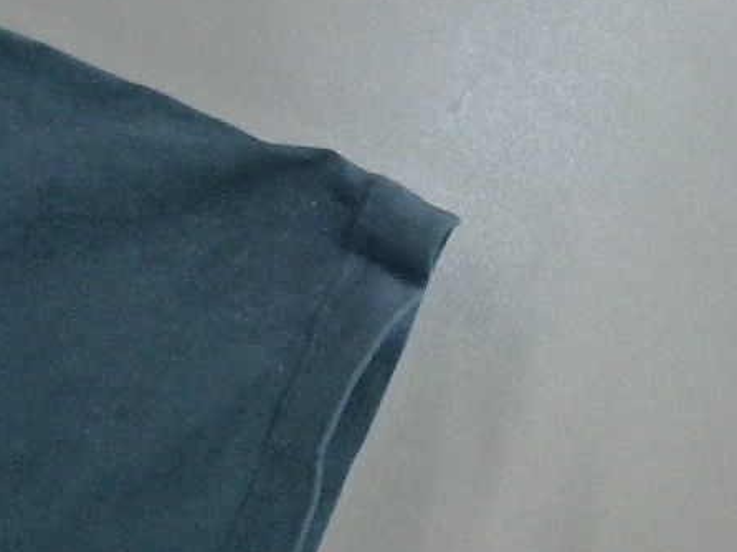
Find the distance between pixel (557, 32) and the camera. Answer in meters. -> 0.236 meters.
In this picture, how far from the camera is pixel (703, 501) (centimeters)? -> 22.2 centimeters.
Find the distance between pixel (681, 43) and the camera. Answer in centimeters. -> 24.7 centimeters.
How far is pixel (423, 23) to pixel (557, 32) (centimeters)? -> 4.2 centimeters.
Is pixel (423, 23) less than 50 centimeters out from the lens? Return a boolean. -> True
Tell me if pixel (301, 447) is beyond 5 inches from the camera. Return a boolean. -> True
